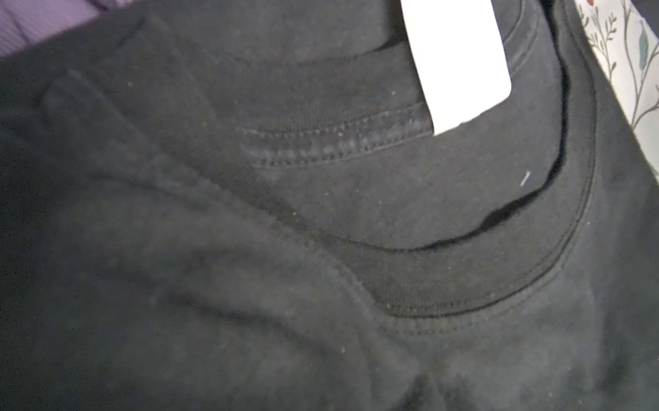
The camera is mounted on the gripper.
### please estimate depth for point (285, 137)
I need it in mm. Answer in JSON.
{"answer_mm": 101}

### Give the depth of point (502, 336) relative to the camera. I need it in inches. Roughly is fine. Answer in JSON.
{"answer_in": 5}

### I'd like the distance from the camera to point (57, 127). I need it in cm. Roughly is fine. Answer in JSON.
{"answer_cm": 8}

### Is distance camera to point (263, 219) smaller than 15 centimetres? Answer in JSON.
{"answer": true}

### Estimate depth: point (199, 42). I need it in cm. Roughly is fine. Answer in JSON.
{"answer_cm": 10}

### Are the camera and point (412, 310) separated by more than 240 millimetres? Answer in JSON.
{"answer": false}

